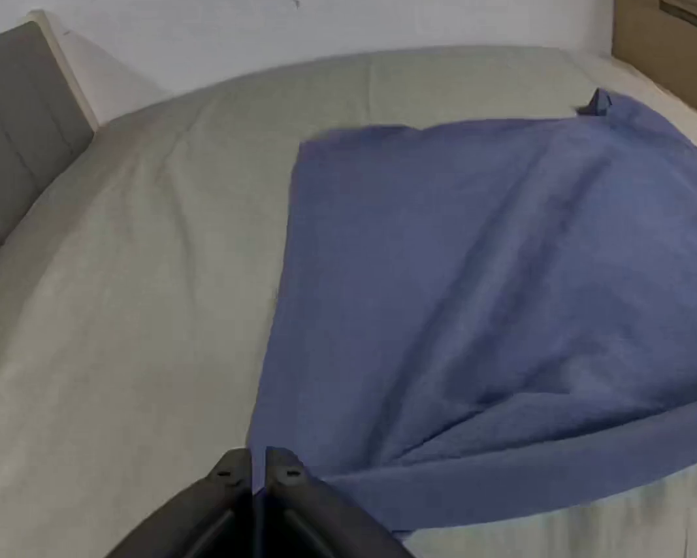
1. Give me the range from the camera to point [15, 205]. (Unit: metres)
0.475 metres.
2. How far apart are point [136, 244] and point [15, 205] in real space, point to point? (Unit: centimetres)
39.9 centimetres.
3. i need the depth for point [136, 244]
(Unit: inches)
13.9 inches.
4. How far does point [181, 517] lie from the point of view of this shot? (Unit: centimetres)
6.4 centimetres.
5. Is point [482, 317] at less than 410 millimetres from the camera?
Yes.
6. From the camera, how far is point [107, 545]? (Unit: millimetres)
150 millimetres.
